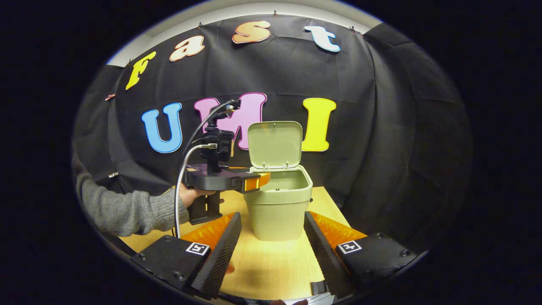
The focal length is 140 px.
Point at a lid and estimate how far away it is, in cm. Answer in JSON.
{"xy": [275, 137], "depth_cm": 46.5}
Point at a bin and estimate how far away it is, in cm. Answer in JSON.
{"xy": [277, 204], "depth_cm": 34.1}
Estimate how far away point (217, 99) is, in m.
0.53
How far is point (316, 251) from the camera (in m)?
0.09
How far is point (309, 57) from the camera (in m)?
0.46
